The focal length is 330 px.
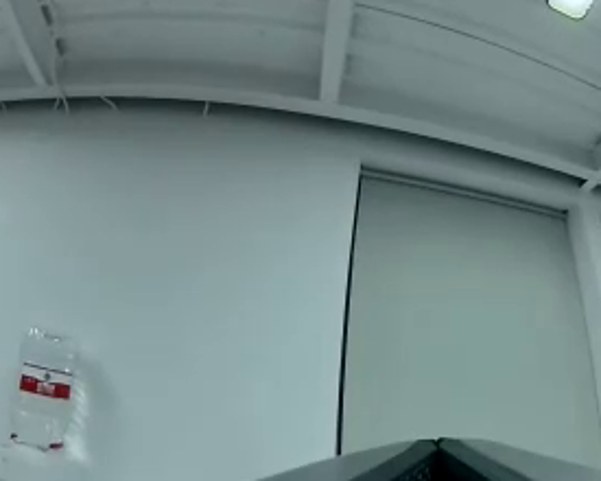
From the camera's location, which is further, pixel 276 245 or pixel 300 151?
pixel 300 151

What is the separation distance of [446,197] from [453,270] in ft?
1.729

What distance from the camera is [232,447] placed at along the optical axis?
3.934 feet

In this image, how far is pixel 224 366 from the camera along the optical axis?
4.461 ft

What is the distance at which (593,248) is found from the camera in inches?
63.44

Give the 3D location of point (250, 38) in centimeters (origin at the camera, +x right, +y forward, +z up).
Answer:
(-33.6, 180.5, 109.4)

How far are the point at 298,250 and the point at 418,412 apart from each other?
952mm

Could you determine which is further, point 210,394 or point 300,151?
point 300,151

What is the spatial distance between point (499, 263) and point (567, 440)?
1133 millimetres

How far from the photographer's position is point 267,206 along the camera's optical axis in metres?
1.747

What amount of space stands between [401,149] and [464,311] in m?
1.063

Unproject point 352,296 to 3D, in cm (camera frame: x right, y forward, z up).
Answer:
(25.0, 164.0, -27.7)

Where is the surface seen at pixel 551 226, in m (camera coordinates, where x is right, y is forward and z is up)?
(1.736, 1.879, 0.151)

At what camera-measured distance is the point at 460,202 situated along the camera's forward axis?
1.949 meters

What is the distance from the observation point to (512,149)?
177.7cm

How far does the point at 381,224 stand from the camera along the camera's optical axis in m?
1.858

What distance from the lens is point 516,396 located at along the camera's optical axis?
1315 millimetres

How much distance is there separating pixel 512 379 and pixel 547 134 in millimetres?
1671

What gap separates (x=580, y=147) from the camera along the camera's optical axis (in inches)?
69.77

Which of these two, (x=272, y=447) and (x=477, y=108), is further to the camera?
(x=477, y=108)

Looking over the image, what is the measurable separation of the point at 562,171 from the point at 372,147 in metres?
1.478
